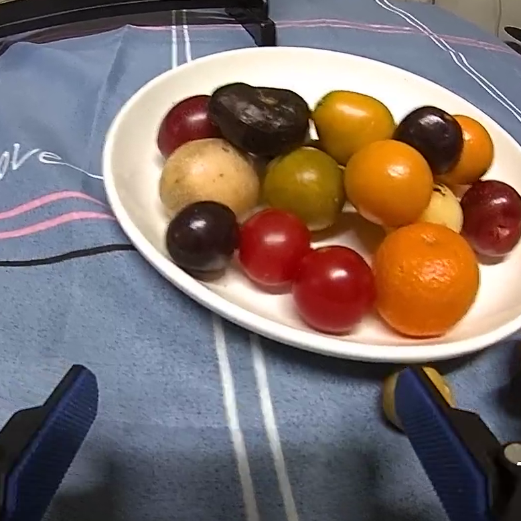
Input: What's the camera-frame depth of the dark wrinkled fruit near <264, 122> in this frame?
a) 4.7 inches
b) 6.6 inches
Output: b
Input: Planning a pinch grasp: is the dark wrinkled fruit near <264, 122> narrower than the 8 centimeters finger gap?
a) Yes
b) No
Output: a
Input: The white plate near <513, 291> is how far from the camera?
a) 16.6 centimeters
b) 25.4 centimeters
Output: a
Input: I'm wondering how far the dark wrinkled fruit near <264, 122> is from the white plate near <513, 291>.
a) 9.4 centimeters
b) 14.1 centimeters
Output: b
